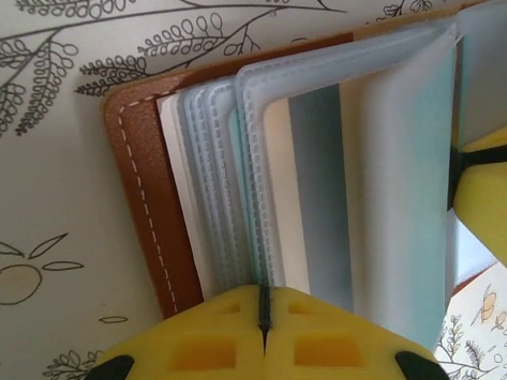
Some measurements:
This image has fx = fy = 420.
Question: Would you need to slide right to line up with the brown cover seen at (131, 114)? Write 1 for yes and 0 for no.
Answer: 0

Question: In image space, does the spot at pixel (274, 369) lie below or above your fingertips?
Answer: below

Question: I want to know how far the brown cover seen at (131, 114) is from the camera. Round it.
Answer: approx. 7 cm

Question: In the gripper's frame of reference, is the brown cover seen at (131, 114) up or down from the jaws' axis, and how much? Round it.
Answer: 5 cm up

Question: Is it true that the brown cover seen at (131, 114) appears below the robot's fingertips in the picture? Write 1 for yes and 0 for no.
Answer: 0

